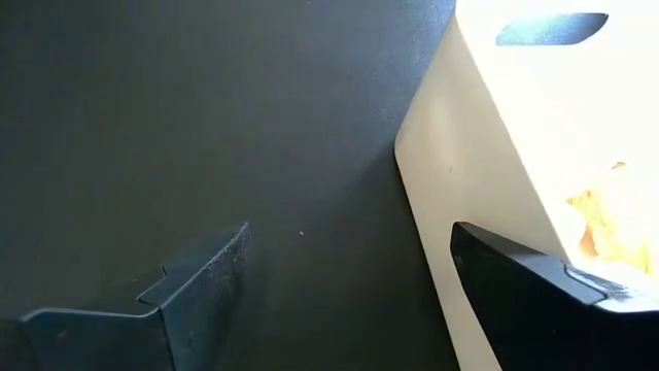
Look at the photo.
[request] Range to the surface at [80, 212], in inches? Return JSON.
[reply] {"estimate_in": 5.6}
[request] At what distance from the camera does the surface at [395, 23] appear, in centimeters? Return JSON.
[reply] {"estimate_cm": 21.8}
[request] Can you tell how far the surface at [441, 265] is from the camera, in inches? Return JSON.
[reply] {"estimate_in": 5.5}
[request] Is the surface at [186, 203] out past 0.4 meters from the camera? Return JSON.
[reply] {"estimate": false}
